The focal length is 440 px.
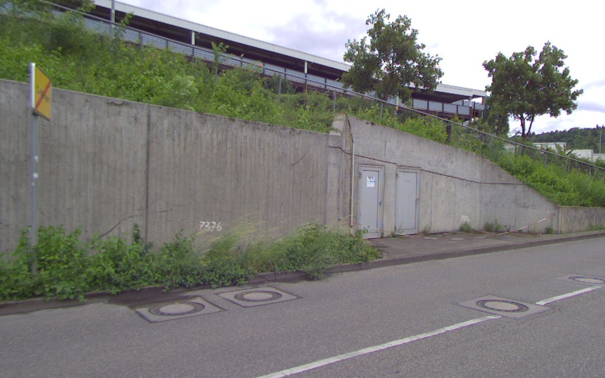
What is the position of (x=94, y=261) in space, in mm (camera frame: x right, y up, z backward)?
(-3042, -1025, -6521)

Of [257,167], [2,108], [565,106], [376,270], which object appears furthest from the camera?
[565,106]

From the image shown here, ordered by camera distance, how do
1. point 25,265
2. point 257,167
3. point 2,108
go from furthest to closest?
point 257,167 → point 2,108 → point 25,265

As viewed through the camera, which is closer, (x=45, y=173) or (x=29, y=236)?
(x=29, y=236)

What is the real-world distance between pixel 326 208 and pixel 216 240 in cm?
334

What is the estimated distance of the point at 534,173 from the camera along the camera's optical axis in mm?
15846

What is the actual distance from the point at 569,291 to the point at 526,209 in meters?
9.46

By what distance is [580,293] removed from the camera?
6636 millimetres

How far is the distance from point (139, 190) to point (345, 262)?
4.08 meters

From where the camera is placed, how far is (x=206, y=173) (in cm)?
852

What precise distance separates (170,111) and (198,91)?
8.30 ft

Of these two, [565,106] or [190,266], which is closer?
[190,266]

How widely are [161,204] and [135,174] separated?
68 cm

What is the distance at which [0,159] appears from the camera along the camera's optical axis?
6735mm

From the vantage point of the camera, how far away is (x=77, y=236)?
726 cm

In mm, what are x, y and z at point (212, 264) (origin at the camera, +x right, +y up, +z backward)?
(-1485, -1210, -7286)

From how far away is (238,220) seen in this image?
29.2 feet

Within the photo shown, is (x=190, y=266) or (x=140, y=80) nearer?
(x=190, y=266)

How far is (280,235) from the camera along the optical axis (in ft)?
27.4

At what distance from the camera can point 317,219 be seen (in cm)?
1003

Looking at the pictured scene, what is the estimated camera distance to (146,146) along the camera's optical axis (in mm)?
7915

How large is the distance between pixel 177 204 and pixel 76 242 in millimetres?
1769

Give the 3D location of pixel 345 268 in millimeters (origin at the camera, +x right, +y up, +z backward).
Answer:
(858, -1523, -8675)
